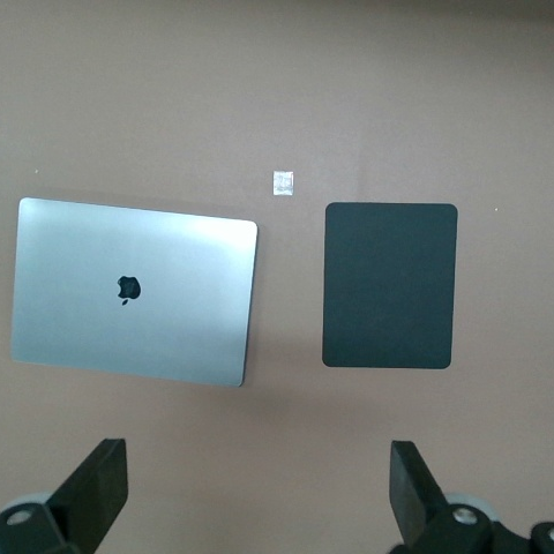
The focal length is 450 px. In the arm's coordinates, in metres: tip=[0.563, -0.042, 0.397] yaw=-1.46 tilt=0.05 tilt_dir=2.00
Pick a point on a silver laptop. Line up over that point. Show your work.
Silver laptop: at (126, 291)
Spot straight below the gripper: (294, 298)
Offset right in the picture ≈ -0.211 m
Offset up in the picture ≈ 0.012 m
Picture right, in the arm's axes = (cos(yaw), sin(yaw)) = (cos(-1.46), sin(-1.46)) = (0.111, -0.994)
Picture up, in the arm's axes = (-sin(yaw), cos(yaw)) = (0.994, 0.111)
Move = offset right × picture right + offset up × picture up = -0.211 × (0.111, -0.994) + 0.012 × (0.994, 0.111) = (-0.011, 0.211) m
Goal = tip + move = (0.563, -0.042) + (-0.011, 0.211) = (0.552, 0.169) m
Distance to move = √((-0.011)² + 0.211²) = 0.211 m
Lined up to begin with (within 0.02 m)? 0.211 ≥ 0.02, so no
